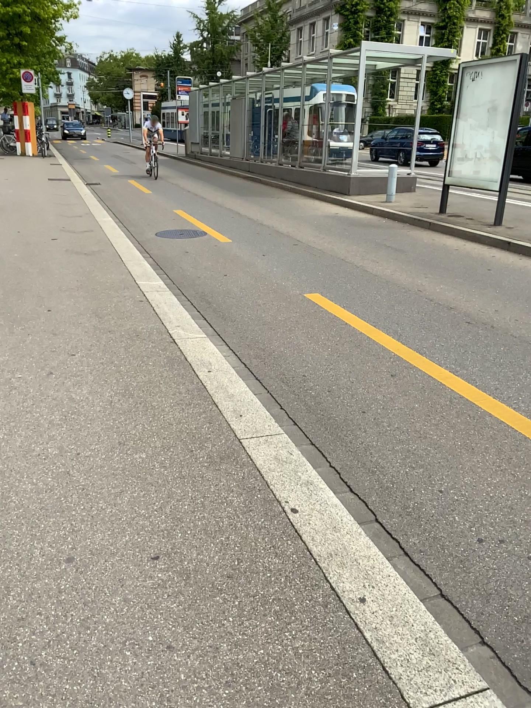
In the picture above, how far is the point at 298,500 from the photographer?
7.82 feet

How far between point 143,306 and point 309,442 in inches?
89.9

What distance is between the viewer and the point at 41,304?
463 centimetres

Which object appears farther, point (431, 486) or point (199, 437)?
point (199, 437)

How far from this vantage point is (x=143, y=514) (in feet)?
7.30

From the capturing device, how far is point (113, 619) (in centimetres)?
175

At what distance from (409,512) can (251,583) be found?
866 mm

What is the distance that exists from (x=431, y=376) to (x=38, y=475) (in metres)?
2.48

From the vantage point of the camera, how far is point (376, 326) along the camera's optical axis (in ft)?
15.6

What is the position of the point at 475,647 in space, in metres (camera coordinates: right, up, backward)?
(0.66, -0.93, -1.85)

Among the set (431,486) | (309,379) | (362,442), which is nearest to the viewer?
(431,486)

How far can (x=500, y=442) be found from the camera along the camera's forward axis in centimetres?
301

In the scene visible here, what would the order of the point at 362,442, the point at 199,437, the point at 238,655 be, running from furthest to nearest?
the point at 362,442, the point at 199,437, the point at 238,655

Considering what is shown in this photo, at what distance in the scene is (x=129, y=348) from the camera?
3.88 meters

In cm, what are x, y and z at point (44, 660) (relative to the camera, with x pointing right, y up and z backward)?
(-61, -84, -161)

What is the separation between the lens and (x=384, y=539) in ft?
7.61

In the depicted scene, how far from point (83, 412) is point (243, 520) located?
3.84 feet

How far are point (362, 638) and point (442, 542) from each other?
2.31 feet

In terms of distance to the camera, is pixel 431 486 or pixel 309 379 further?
pixel 309 379

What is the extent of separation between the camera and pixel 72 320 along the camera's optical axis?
432 centimetres

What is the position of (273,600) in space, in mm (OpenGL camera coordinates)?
(23, -785, -1859)

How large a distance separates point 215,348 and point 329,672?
270cm
